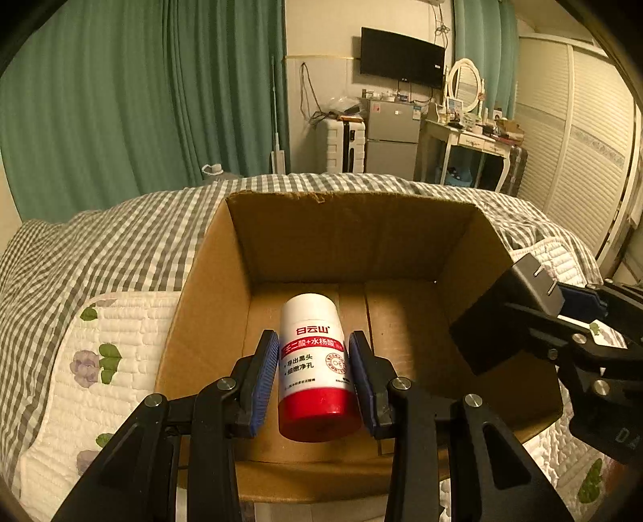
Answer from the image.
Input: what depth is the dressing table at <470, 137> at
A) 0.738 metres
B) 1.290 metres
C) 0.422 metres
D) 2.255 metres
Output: B
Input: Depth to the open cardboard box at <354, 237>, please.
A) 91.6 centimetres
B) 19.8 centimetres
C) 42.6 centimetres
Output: B
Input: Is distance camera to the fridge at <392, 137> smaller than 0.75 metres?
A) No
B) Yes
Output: A
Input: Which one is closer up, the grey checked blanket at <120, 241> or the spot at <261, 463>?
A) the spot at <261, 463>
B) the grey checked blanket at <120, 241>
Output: A
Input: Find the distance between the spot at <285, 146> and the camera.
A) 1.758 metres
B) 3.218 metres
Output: A
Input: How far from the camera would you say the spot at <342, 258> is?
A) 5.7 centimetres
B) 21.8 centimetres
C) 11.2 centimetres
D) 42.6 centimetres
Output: B
